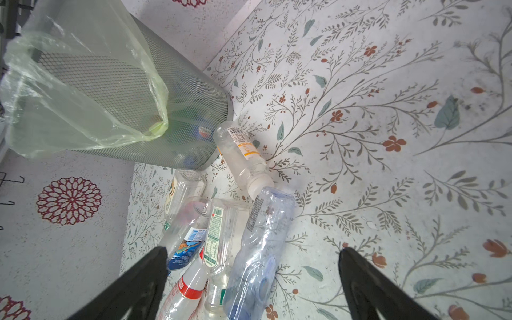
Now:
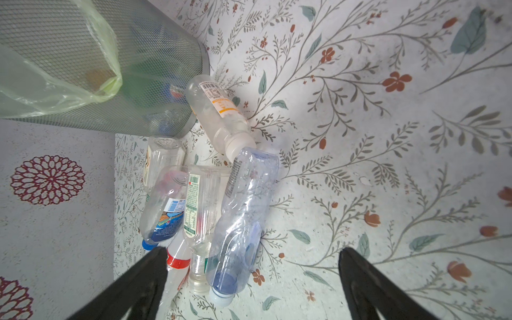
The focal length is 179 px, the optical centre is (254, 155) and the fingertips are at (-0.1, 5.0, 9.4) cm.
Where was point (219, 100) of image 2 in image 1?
[244, 144]
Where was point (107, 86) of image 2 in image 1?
[154, 129]
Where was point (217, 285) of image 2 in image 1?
[234, 317]
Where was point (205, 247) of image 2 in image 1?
[221, 278]
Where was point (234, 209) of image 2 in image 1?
[254, 243]
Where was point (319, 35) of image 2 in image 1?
[329, 100]
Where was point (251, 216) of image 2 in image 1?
[266, 250]
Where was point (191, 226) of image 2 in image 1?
[211, 256]
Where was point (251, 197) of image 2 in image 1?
[268, 232]
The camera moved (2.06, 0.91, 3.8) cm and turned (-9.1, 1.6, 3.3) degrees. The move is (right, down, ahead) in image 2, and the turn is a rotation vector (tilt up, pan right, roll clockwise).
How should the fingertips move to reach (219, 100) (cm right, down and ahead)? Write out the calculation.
In image 1: (244, 144)
Lens distortion: small
Without the rotation = (244, 144) rotated by (9.1, -1.6, -3.3) degrees = (237, 116)
Disparity in x = 237 − 219 = 18 px
Pixels from centre = 237 − 254 = -17 px
Depth = (focal length × move right − pixels from centre × move ahead) ÷ disparity = (179 × 2.06 − (-17) × 3.8) ÷ 18 = (368.74 − (-64.6)) ÷ 18 = 433.34 ÷ 18 = 24.1 cm
Right of the camera ≈ -4.7 cm
Down from the camera ≈ -6.9 cm
Offset = (right, down, depth) − fingertips = (-4.7, -6.9, 24.1) − (-0.1, 5.0, 9.4) = (-4.6, -11.9, 14.7) cm
Between the fingers? no
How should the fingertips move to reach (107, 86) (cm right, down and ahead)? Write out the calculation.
In image 1: (154, 129)
Lens distortion: small
Without the rotation = (154, 129) rotated by (9.1, -1.6, -3.3) degrees = (141, 105)
Disparity in x = 141 − 107 = 34 px
Pixels from centre = 141 − 254 = -113 px
Depth = (focal length × move right − pixels from centre × move ahead) ÷ disparity = (179 × 2.06 − (-113) × 3.8) ÷ 34 = (368.74 − (-429.4)) ÷ 34 = 798.14 ÷ 34 = 23.5 cm
Right of the camera ≈ -19.3 cm
Down from the camera ≈ -8.5 cm
Offset = (right, down, depth) − fingertips = (-19.3, -8.5, 23.5) − (-0.1, 5.0, 9.4) = (-19.2, -13.5, 14.1) cm
Between the fingers? no
